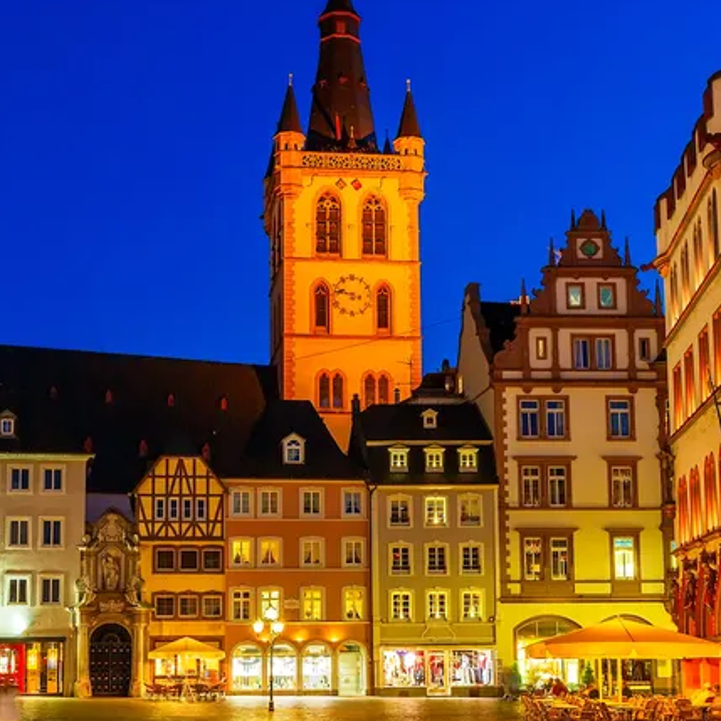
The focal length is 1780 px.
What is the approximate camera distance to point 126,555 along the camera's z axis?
248 feet

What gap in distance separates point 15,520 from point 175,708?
18593 millimetres

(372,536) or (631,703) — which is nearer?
(631,703)

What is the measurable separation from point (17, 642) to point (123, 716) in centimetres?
2261

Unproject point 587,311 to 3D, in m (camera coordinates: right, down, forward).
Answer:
(9.43, -2.03, 74.24)

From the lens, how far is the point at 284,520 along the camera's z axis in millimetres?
77333

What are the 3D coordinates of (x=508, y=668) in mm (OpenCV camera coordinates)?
(6054, 12593, 73060)

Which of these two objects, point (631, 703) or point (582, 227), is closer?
point (631, 703)

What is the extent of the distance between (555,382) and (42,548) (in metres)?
22.7

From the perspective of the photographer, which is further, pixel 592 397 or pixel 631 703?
pixel 592 397

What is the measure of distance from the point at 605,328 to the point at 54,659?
2679 cm

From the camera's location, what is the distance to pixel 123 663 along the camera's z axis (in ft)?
244

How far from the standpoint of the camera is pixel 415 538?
250ft

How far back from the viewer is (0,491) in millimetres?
75310

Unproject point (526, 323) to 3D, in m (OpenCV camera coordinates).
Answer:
(6.89, -1.53, 73.94)

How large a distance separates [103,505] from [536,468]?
64.3ft

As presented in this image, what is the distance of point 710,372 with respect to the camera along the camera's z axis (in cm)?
4472

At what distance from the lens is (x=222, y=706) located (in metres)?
59.6

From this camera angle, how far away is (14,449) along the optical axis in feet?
248

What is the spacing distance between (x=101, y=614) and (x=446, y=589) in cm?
1445

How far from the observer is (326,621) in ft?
249
